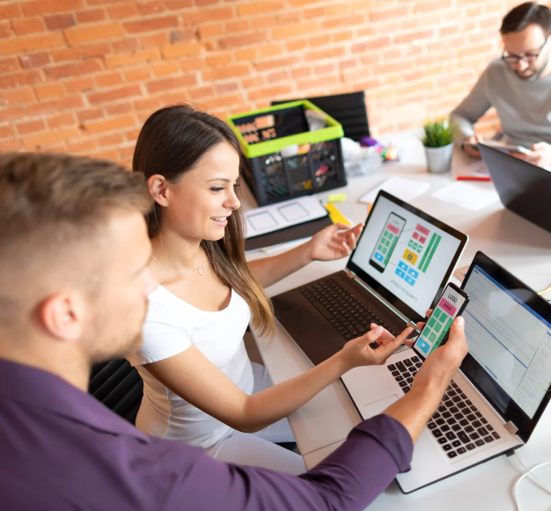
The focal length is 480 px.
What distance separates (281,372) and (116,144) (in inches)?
87.2

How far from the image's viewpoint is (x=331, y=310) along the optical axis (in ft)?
4.25

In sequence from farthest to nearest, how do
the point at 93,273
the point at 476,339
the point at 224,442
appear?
the point at 224,442, the point at 476,339, the point at 93,273

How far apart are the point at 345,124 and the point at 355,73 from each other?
884mm

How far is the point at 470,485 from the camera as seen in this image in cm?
82

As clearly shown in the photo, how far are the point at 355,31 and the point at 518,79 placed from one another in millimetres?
1223

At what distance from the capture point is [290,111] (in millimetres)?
2145

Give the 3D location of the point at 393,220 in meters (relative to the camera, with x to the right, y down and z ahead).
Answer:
(0.31, -0.09, 1.29)

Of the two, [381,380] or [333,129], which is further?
[333,129]

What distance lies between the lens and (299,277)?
150 cm

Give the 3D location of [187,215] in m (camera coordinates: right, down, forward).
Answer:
(-0.21, -0.09, 1.16)

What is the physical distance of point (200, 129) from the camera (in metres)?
1.14

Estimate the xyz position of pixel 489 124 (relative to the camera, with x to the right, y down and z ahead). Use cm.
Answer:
(154, -94, 348)

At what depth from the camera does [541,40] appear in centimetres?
183

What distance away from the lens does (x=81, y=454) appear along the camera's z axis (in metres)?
0.56

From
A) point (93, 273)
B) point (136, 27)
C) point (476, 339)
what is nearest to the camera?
point (93, 273)

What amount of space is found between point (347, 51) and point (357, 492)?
2.78 meters

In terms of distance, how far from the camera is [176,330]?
1059 millimetres

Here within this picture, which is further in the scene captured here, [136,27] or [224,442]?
[136,27]

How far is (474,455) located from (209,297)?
70 centimetres

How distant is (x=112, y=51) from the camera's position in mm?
2660

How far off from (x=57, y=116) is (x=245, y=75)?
111 centimetres

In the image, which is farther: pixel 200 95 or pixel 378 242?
pixel 200 95
